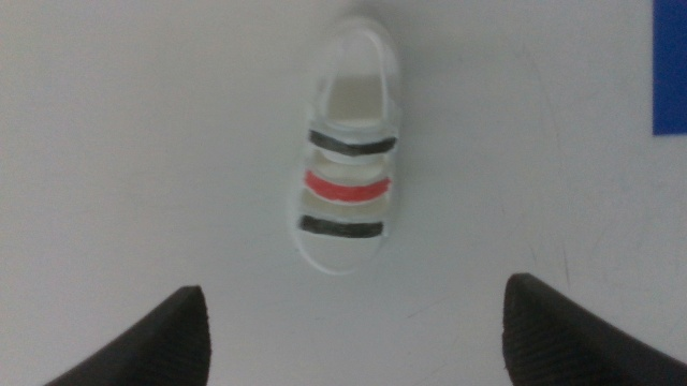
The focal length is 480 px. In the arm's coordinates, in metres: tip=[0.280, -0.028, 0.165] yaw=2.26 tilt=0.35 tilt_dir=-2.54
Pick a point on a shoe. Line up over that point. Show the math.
Shoe: at (347, 145)
Where the gripper would land: (348, 243)
Offset right in the picture ≈ 0.001 m
Offset up in the picture ≈ 0.046 m
Picture right, in the arm's axes = (cos(yaw), sin(yaw)) = (cos(2.26), sin(2.26)) = (-0.636, 0.772)
Picture up, in the arm's axes = (-sin(yaw), cos(yaw)) = (-0.772, -0.636)
Move = offset right · picture right + offset up · picture up = 0.001 · (-0.636, 0.772) + 0.046 · (-0.772, -0.636) = (-0.036, -0.028) m
New position = tip + move = (0.280, -0.028) + (-0.036, -0.028) = (0.244, -0.056) m
Length of the move = √((-0.036)² + (-0.028)²) = 0.046 m
Lined up to begin with (within 0.02 m)? 0.046 ≥ 0.02, so no
